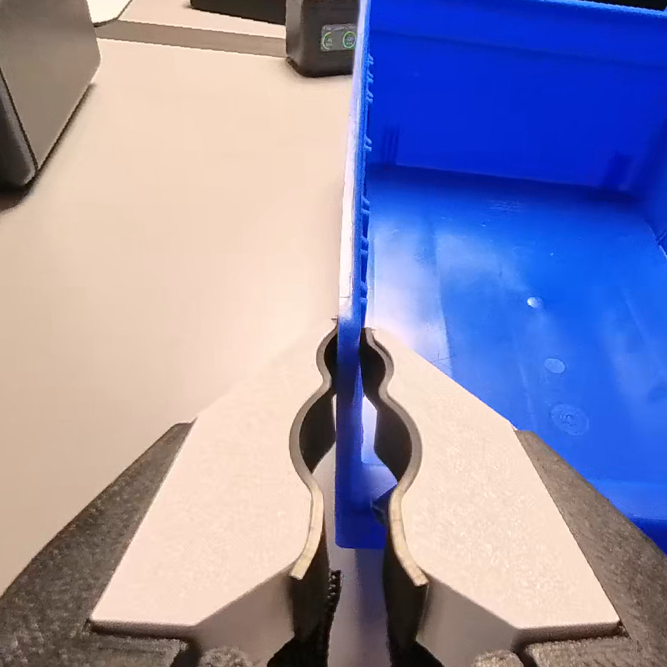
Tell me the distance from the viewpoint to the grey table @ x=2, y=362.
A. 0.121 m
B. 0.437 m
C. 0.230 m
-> C.
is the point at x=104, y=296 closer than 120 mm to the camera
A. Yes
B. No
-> B.
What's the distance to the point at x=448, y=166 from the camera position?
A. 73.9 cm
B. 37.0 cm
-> B.
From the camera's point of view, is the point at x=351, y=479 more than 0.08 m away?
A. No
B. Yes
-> B.
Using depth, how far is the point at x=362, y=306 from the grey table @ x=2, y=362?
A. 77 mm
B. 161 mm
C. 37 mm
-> B.
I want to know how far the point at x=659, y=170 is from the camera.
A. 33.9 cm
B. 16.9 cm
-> A.
